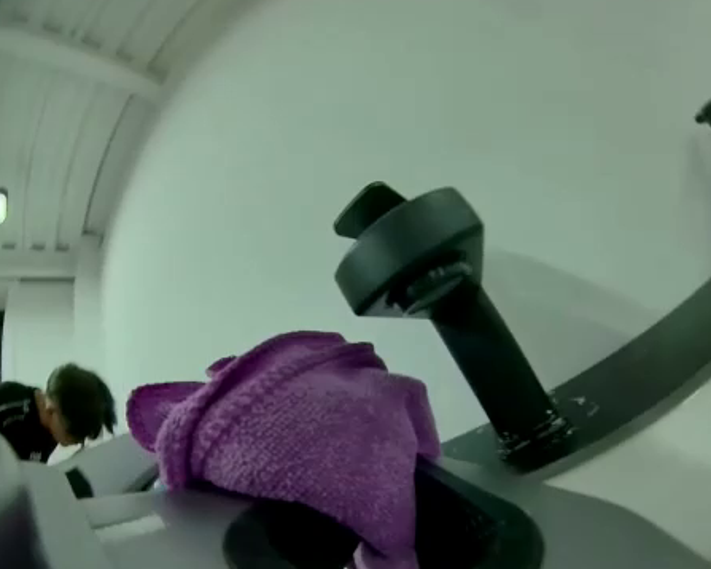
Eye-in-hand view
Question: Find the depth of pixel (423, 177). (in mm) Number only.
Answer: 240

Question: What is the direct line distance between pixel (423, 177) and pixel (519, 371)? (in mm) Number only.
Answer: 208

Question: Which of pixel (271, 272) and pixel (366, 339) is at the greater distance from the camera?
Answer: pixel (271, 272)

